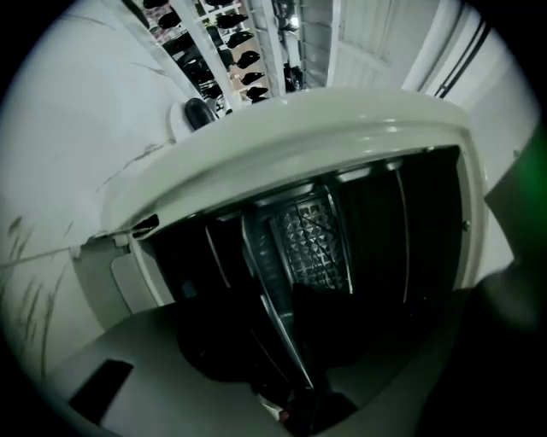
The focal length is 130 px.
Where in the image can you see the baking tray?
(266, 306)

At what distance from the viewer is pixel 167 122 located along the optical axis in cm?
12.6

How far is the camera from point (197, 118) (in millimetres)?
167

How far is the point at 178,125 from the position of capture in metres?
0.14

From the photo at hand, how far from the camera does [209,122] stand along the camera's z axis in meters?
0.18

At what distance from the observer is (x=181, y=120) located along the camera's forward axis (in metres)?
0.15
